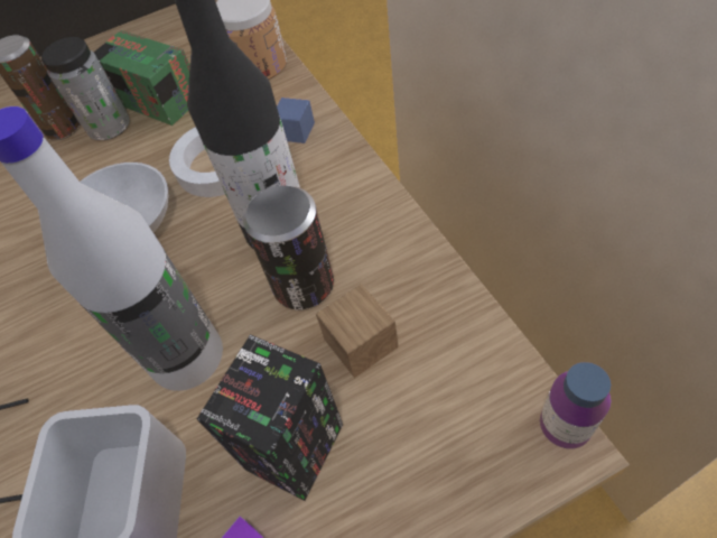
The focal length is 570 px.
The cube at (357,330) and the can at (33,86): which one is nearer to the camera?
the cube
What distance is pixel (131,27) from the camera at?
approx. 0.935 m
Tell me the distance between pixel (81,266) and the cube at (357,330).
approx. 0.231 m
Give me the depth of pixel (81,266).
approx. 0.387 m
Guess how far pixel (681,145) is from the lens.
approx. 0.664 m
